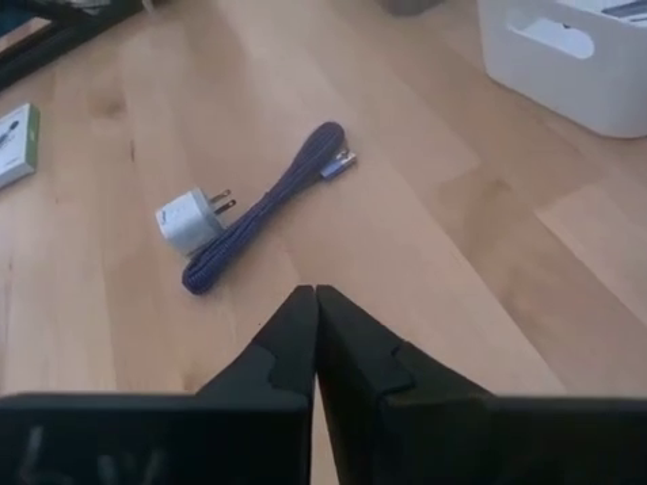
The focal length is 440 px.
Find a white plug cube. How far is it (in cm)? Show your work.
Pixel: (187, 220)
Opposite edges: (182, 194), (214, 238)
Apparent span = √((214 - 182)² + (238 - 194)²) = 54 px
Physical span ≈ 3.9 cm
Depth = focal length · physical span / apparent span = 440 · 3.9 / 54 = 31.8 cm
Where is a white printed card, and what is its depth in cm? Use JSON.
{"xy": [4, 146], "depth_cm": 48.5}
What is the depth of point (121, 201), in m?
0.393
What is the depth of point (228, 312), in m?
0.291
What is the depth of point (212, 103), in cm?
42.6
